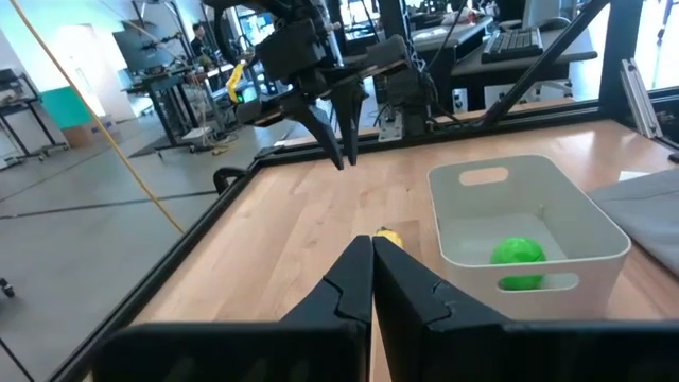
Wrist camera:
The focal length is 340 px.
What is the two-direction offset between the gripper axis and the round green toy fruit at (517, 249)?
It's 15.1 cm to the right and 10.0 cm down.
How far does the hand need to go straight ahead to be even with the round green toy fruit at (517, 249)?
Still 18.3 cm.
